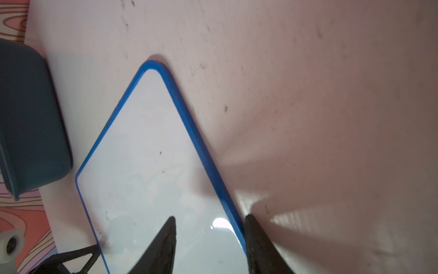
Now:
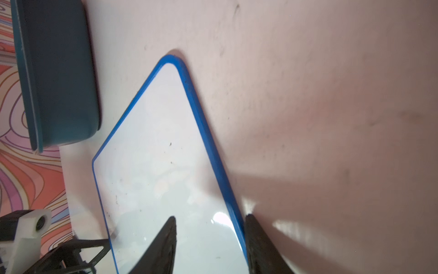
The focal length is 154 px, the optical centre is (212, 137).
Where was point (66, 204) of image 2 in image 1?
[53, 243]
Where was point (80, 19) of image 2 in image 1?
[35, 55]
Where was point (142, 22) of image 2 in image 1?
[81, 47]
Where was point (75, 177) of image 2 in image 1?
[56, 208]
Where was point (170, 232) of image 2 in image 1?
on the gripper
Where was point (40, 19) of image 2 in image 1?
out of view
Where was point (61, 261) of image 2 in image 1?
out of view
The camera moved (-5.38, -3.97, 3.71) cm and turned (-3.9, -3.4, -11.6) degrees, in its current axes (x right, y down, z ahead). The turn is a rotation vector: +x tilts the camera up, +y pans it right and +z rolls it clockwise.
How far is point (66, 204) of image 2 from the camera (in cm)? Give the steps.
In image 1: (53, 243)
Lens distortion: small, but non-square pixels can throw off triangulation
Depth by eye ≈ 63.0 cm
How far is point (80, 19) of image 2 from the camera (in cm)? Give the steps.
In image 1: (35, 55)
Lens distortion: small, but non-square pixels can throw off triangulation
Depth by eye ≈ 22.5 cm
